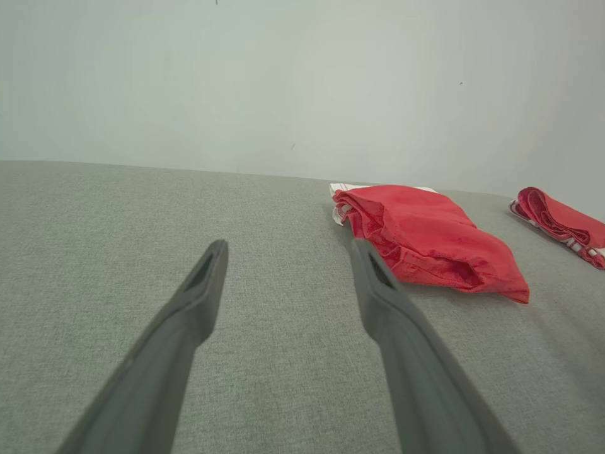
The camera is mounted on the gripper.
> Tell me the distance from the camera to the point at (x=526, y=404). Give it in m.
0.222
> Please give distance of the point at (x=82, y=343) from the point at (x=247, y=267). Give it in m.
0.127
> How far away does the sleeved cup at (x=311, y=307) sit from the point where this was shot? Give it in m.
Not found
> Give a pixel on any garment, and its distance along the optical axis in m.
(x=430, y=239), 0.282 metres
